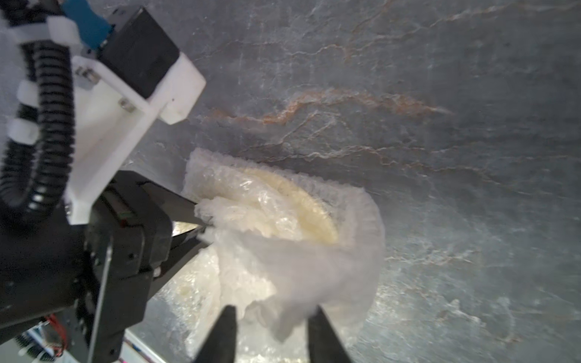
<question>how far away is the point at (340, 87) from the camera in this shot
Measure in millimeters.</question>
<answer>Depth: 174 millimeters.</answer>
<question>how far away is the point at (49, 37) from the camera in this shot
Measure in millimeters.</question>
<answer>Depth: 77 millimeters.</answer>
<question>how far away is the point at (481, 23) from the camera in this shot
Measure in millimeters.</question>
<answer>Depth: 151 millimeters.</answer>
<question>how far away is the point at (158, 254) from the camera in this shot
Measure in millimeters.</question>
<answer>Depth: 110 millimeters.</answer>
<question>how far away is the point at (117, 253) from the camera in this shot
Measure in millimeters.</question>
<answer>Depth: 93 millimeters.</answer>
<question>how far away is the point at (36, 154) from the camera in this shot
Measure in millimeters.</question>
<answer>Depth: 78 millimeters.</answer>
